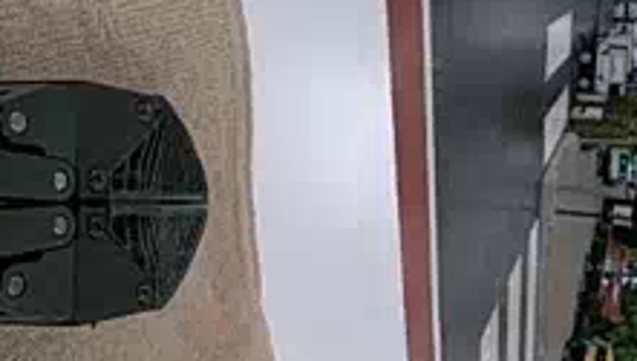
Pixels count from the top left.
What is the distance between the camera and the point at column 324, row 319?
It's 39.5 centimeters away.
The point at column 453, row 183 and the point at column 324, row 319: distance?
I'd say 334.4 centimeters.
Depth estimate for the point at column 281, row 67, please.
That's 32.8 centimeters.
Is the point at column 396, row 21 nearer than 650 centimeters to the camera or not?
yes
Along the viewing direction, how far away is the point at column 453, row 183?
About 364.0 centimeters.
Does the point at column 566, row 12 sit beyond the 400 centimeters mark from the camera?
yes
